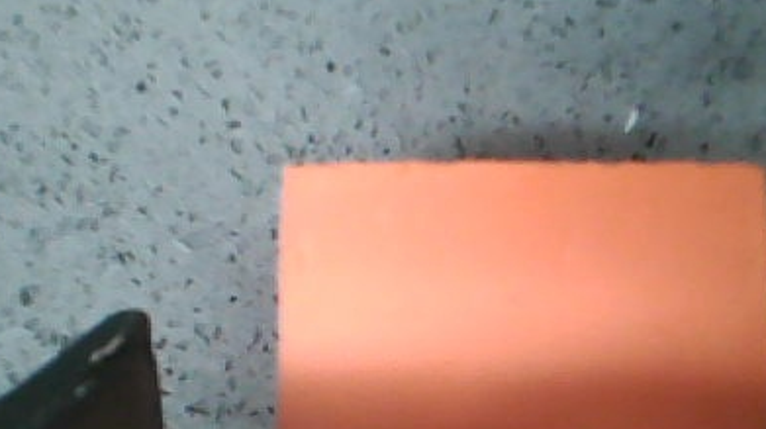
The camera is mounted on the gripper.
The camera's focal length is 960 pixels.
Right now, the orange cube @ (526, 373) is 0.2 inches from the gripper tips.
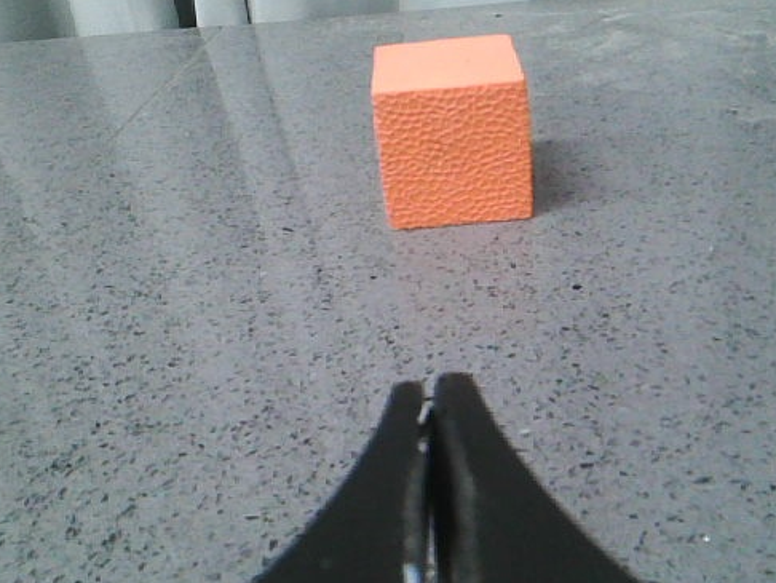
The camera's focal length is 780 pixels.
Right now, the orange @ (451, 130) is 7.7 inches from the gripper tips.
